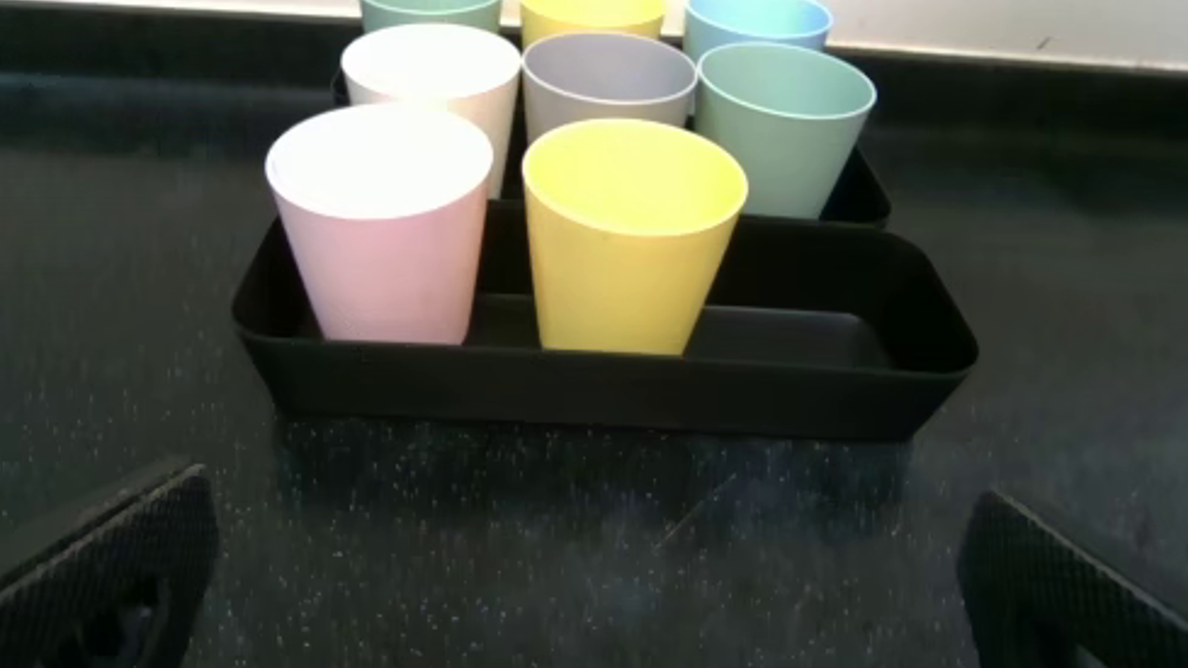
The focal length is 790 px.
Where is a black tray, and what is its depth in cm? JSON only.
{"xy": [798, 372], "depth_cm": 26.1}
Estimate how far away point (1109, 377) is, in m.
0.330
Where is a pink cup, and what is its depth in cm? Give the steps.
Location: (377, 168)
Edge pixels: (372, 338), (381, 105)
Apparent size = √((381 − 372)² + (338 − 105)²) = 233 px
Physical size ≈ 8.5 cm
Depth = focal length × physical size / apparent size = 790 × 8.5 / 233 = 28.8 cm
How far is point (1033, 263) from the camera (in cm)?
39.3
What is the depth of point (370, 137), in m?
0.286
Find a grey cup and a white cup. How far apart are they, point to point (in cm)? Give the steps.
Grey cup: pixel (603, 74), depth ≈ 36.8 cm
White cup: pixel (436, 66), depth ≈ 34.7 cm
Offset in the image plane ≈ 7.5 cm
Depth offset = 36.8 − 34.7 = 2.1 cm
Straight-line distance = √(offset in the image plane² + depth offset²) = √(7.5² + 2.1²) = 7.8 cm
